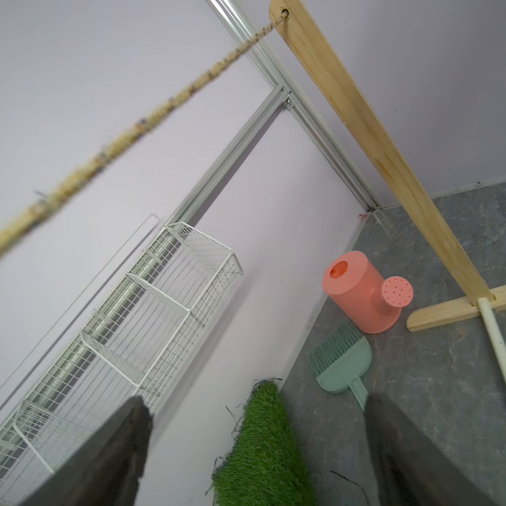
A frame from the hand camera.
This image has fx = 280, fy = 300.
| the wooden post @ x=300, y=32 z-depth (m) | 0.25 |
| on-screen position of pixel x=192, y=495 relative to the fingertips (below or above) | below |
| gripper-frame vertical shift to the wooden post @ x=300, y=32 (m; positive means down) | -0.13 |
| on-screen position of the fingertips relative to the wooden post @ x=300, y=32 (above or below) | below |
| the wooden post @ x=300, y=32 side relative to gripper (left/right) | right |
